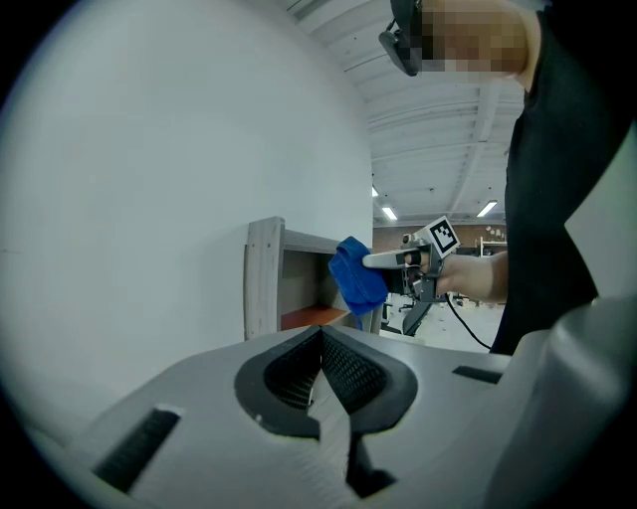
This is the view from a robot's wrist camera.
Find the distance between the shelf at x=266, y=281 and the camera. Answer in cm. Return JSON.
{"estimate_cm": 27.6}

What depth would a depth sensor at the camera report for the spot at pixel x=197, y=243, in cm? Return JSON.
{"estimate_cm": 26.1}

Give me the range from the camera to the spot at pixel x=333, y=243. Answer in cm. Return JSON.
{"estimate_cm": 63.4}

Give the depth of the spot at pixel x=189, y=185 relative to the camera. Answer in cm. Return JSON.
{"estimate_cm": 24.0}

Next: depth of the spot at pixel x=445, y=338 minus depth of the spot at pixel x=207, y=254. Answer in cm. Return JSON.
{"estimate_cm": 148.8}

